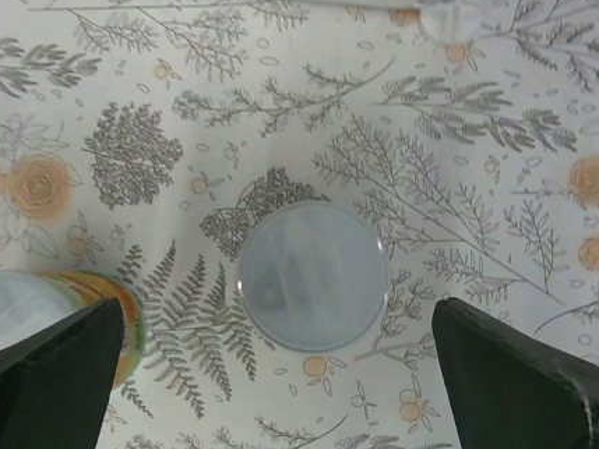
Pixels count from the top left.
Give me the range from the camera to the white lid @ (x=314, y=272). I need it in cm. Roughly is fine.
approximately 24 centimeters

How wide should I open the fingers to get around the white lid @ (x=314, y=272) (cm)? Roughly is fine.
approximately 6 centimeters

